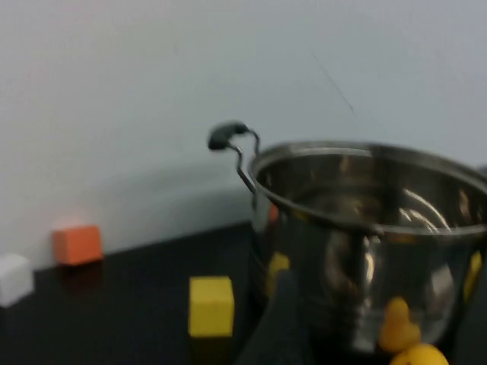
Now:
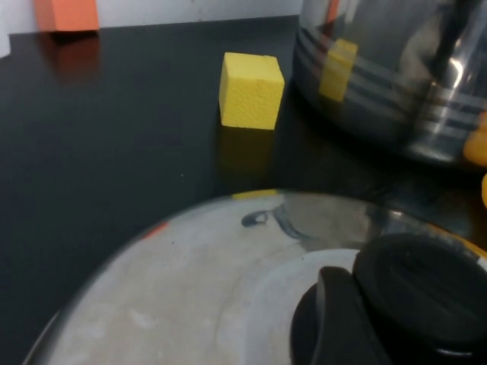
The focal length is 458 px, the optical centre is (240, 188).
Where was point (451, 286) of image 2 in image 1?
moved
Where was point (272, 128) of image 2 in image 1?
[229, 335]
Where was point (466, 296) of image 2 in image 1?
moved
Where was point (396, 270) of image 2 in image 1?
moved
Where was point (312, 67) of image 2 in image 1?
[259, 277]
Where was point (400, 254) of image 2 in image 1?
out of view
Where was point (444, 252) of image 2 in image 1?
out of view
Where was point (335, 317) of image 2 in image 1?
on the gripper
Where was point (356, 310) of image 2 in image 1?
on the gripper
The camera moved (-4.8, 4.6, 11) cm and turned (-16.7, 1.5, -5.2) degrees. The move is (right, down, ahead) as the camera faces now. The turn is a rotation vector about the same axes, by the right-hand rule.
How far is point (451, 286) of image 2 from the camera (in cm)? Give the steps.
Same point in image 1: it moved, so can't triangulate
Depth ≈ 10.4 cm
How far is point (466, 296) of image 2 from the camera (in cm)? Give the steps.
Same point in image 1: it moved, so can't triangulate
Depth ≈ 10.2 cm
